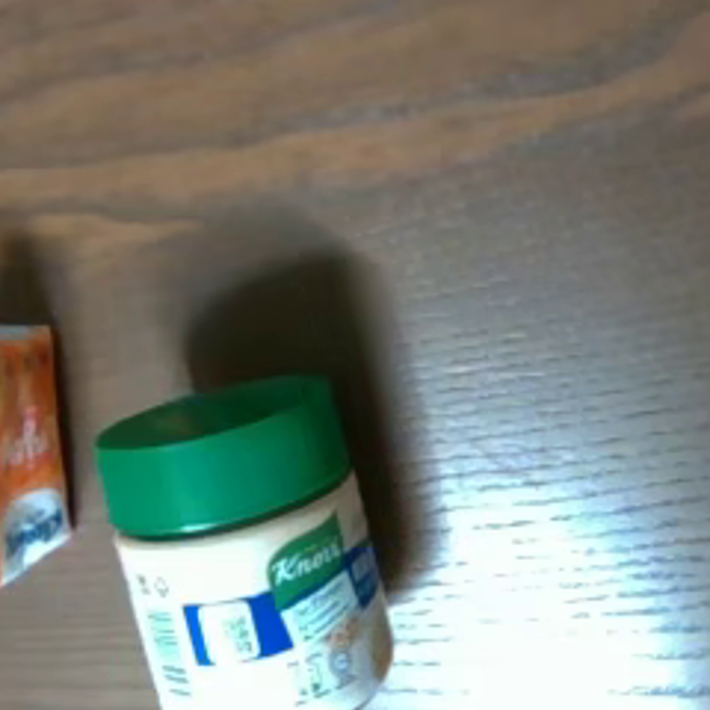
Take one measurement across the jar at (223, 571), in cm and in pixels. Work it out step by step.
Actual size ≈ 6.1 cm
Edge pixels: (131, 595), (366, 536)
Apparent size = √((366 - 131)² + (595 - 536)²) = 242 px
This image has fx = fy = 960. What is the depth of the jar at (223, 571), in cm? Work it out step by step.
Distance = focal length · actual size / apparent size = 960 · 6.1 / 242 = 24.2 cm
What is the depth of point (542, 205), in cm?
25.7
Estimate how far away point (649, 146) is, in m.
0.246
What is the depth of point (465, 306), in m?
0.269
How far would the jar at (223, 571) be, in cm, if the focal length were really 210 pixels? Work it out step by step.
Distance = focal length · actual size / apparent size = 210 · 6.1 / 242 = 5.3 cm
